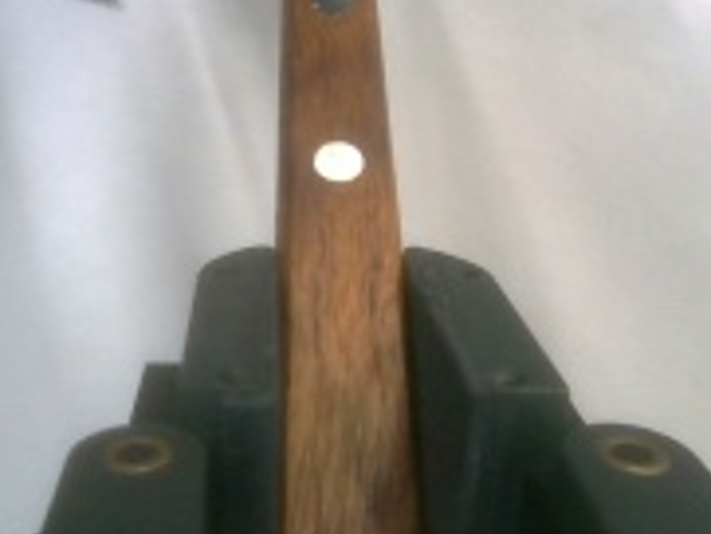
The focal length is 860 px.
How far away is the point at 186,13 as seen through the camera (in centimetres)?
19.9

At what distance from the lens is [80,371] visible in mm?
165

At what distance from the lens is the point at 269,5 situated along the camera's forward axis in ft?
0.663

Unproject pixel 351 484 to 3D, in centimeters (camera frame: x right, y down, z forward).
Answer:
(-0.1, 1.8, 7.2)

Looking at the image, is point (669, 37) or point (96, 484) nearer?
point (96, 484)

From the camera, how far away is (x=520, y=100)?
0.655 feet

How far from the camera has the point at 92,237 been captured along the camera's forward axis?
0.175m

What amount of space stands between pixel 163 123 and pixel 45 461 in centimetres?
7.7

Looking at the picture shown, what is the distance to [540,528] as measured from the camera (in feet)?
0.229

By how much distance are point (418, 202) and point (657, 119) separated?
0.060m

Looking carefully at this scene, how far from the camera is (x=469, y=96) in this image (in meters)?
0.199

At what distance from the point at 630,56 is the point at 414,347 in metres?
0.151

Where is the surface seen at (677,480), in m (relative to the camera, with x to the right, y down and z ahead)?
(0.024, 0.016, 0.068)

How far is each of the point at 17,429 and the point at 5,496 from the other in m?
0.013

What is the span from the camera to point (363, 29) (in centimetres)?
9.5

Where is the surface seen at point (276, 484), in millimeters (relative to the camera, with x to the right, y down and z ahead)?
(-7, 18, 70)

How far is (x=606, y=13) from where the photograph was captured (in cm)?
21.1

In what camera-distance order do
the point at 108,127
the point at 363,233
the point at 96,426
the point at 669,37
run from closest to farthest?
1. the point at 363,233
2. the point at 96,426
3. the point at 108,127
4. the point at 669,37

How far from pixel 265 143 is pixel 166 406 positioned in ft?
0.400

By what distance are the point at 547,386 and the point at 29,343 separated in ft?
0.410

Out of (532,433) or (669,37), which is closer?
(532,433)

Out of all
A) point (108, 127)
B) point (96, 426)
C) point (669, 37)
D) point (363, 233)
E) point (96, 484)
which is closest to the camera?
point (96, 484)

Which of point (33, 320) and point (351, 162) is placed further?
point (33, 320)
